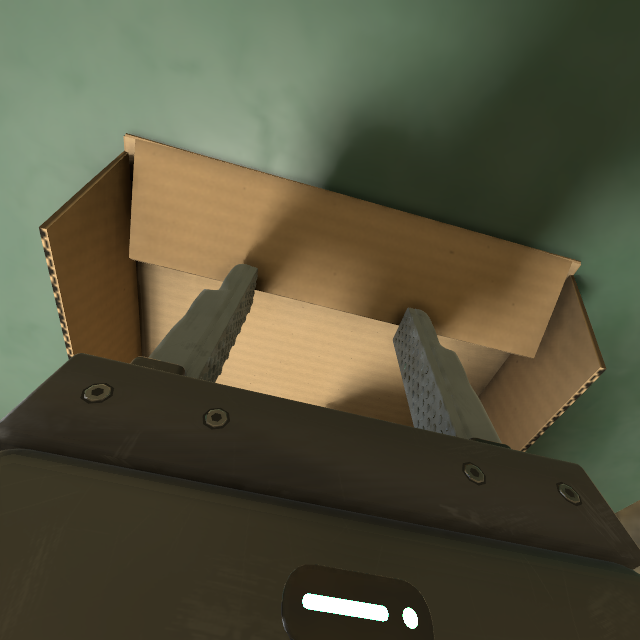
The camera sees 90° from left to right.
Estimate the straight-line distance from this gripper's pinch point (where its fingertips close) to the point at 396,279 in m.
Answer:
0.036

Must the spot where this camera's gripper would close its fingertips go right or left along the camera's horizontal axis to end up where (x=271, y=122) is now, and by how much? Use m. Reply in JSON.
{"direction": "left", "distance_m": 0.026}

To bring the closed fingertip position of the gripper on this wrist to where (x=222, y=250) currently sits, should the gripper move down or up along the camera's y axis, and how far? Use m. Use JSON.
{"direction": "up", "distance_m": 0.025}

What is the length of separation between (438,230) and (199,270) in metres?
0.118

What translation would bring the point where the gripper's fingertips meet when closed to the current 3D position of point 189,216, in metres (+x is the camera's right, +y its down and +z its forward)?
(-0.065, -0.041, -0.004)

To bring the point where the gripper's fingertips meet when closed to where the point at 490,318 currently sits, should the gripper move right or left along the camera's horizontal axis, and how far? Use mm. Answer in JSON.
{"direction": "right", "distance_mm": 81}

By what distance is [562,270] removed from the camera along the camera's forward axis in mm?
167

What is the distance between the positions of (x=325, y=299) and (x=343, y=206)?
47 mm

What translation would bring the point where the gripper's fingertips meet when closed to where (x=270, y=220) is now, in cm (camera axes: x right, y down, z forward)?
(-2.8, -4.0, 0.0)

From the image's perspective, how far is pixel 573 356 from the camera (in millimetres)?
153

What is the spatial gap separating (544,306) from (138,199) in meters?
0.205

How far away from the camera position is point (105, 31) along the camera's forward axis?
0.130m

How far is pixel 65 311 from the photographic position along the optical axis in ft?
0.450

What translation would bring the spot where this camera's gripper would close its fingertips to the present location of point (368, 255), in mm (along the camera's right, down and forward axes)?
(19, -25, 4)

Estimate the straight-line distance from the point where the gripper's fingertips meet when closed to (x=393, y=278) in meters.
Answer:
0.035

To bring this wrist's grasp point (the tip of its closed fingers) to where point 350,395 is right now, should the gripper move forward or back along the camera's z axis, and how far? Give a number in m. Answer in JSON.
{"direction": "forward", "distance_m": 0.076}

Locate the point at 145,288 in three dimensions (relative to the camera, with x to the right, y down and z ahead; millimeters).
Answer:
(-103, -19, 190)

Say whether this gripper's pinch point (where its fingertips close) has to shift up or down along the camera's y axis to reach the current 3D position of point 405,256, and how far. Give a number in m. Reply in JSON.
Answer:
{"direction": "up", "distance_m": 0.024}

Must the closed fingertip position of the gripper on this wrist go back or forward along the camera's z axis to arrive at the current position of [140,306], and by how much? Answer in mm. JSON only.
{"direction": "forward", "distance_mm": 45}

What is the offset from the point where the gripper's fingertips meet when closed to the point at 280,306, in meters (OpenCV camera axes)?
(-0.028, -0.001, 0.039)
